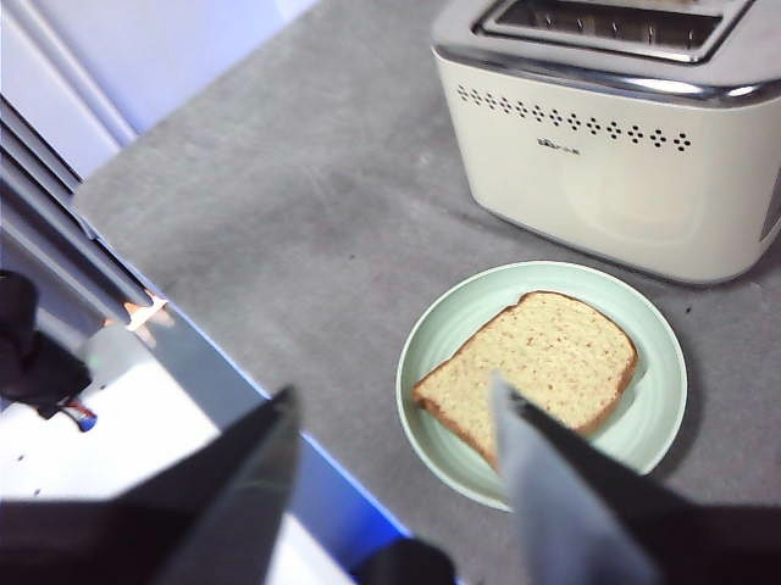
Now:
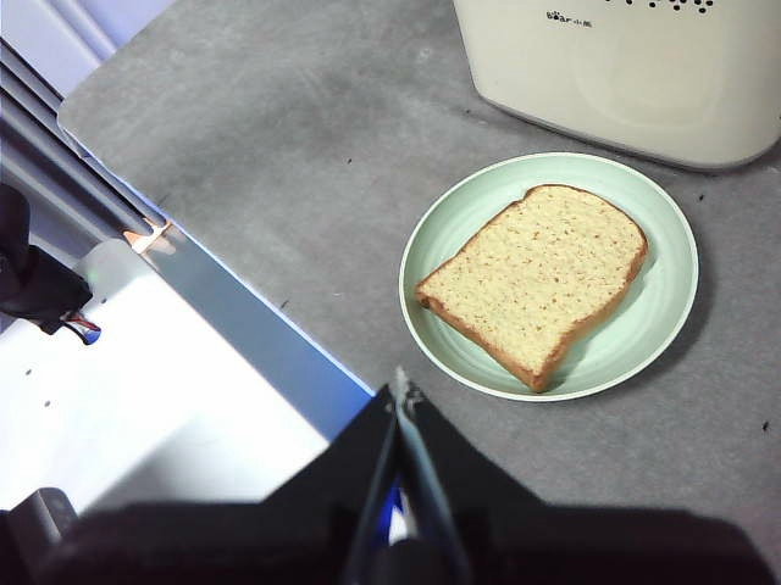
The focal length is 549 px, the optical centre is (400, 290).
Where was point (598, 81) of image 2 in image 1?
[587, 200]
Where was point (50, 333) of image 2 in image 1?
[47, 418]
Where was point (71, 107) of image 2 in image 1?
[85, 193]
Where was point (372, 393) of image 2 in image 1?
[366, 495]
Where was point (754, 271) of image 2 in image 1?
[741, 385]
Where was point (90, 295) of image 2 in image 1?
[90, 381]
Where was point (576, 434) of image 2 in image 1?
hidden
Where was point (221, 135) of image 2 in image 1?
[229, 227]
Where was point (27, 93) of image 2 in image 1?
[41, 168]
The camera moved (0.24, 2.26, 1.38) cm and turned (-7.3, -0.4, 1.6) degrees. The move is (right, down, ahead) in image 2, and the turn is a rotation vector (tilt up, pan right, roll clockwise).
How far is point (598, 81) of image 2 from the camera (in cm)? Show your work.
Same point in image 1: (587, 200)
Lens distortion: small
Without the rotation = (587, 200) rotated by (7.3, 0.4, -1.6) degrees = (593, 120)
Shift in y = 120 - 81 = 39 px
Pixels from centre = 120 - 290 = -170 px
Depth = (focal length * move down - pixels from centre * move ahead) / shift = (549 * 2.26 - (-170) * 1.38) / 39 = (1240.74 - (-234.6)) / 39 = 1475.34 / 39 = 37.8 cm
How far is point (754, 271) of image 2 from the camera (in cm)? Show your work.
Same point in image 1: (741, 385)
Lens distortion: small
Without the rotation = (741, 385) rotated by (7.3, 0.4, -1.6) degrees = (744, 305)
Shift in y = 305 - 271 = 34 px
Pixels from centre = 305 - 290 = 15 px
Depth = (focal length * move down - pixels from centre * move ahead) / shift = (549 * 2.26 - 15 * 1.38) / 34 = (1240.74 - 20.7) / 34 = 1220.04 / 34 = 35.9 cm
